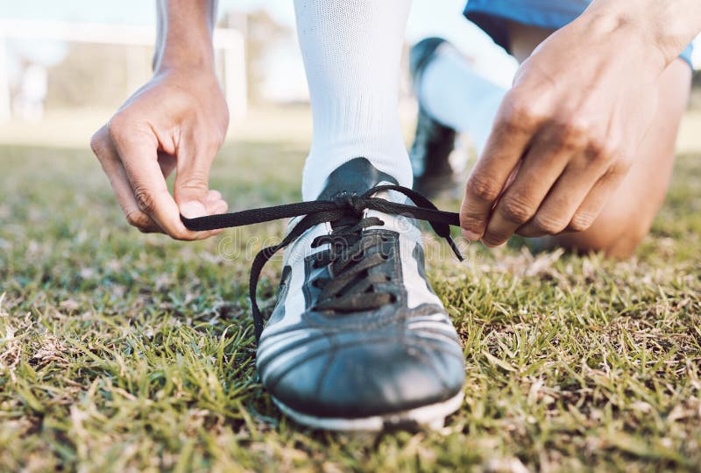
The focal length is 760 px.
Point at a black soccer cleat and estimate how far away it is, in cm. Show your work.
Position in the image: (356, 308)
Edge pixels: (335, 171), (377, 429)
Size in the image = sqrt((377 - 335)^2 + (429 - 171)^2) = 261 px
True size ≈ 13.6 cm
Distance = focal length * true size / size in the image = 760 * 13.6 / 261 = 39.6 cm
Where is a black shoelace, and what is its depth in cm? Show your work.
Position in the image: (341, 243)
Edge pixels: (188, 227), (456, 225)
Size in the image = sqrt((456 - 188)^2 + (227 - 225)^2) = 268 px
True size ≈ 15.9 cm
Distance = focal length * true size / size in the image = 760 * 15.9 / 268 = 45.1 cm
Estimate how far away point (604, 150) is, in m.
0.38
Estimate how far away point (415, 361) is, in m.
0.36
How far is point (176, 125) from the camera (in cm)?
49.4
